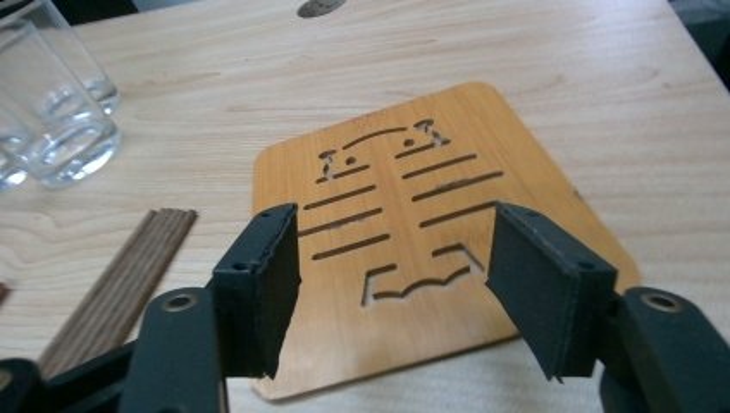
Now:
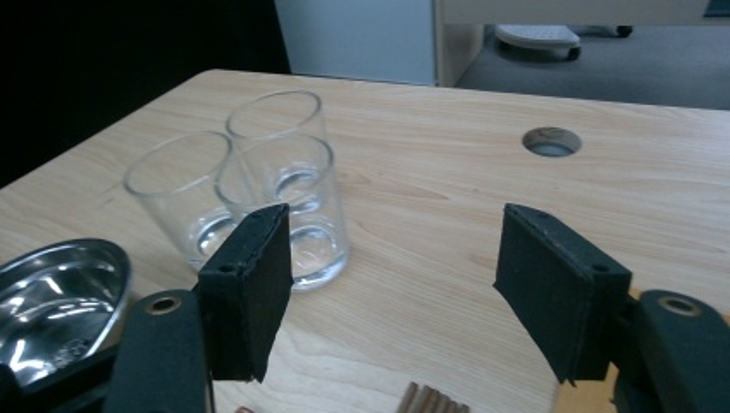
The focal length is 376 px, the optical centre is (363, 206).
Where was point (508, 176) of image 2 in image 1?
[278, 41]
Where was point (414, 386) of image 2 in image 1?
[151, 213]
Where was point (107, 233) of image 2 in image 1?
out of view
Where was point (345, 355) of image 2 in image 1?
[100, 215]
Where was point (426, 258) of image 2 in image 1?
[189, 122]
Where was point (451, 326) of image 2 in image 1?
[199, 162]
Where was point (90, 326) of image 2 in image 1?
out of view
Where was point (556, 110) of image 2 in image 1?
out of view
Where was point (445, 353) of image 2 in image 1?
[189, 183]
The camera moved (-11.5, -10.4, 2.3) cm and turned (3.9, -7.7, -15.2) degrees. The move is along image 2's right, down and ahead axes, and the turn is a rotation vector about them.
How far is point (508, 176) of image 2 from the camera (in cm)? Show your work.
Match in image 1: (278, 41)
Lens distortion: small
Without the rotation = (278, 41) rotated by (-3.9, 7.7, 15.2) degrees = (372, 63)
Shift in x = 372 - 508 = -136 px
Pixels from centre = 372 - 363 = 9 px
Depth = (focal length * move right - pixels from centre * move ahead) / shift = (376 * (-11.5) - 9 * 2.3) / (-136) = (-4324 - 20.7) / (-136) = -4344.7 / (-136) = 31.9 cm
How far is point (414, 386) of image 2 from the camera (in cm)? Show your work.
Match in image 1: (151, 213)
Lens distortion: small
Without the rotation = (151, 213) rotated by (-3.9, 7.7, 15.2) degrees = (215, 191)
Shift in x = 215 - 414 = -199 px
Pixels from centre = 215 - 363 = -148 px
Depth = (focal length * move right - pixels from centre * move ahead) / shift = (376 * (-11.5) - (-148) * 2.3) / (-199) = (-4324 - (-340.4)) / (-199) = -3983.6 / (-199) = 20.0 cm
